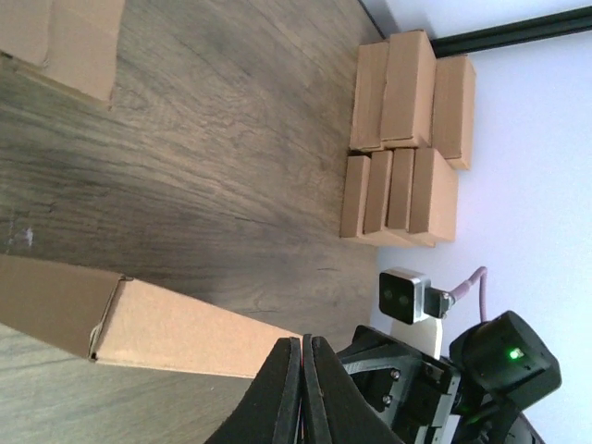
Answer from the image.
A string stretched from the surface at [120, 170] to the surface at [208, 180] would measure 3.5 inches.
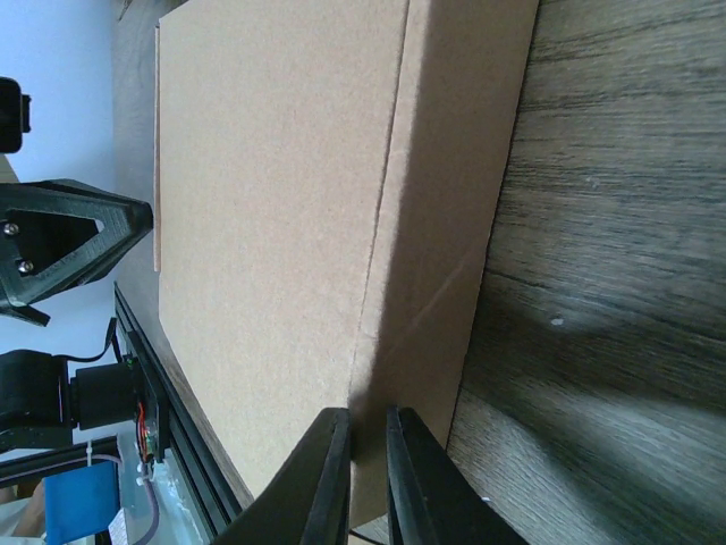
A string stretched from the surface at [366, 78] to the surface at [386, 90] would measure 0.3 inches.
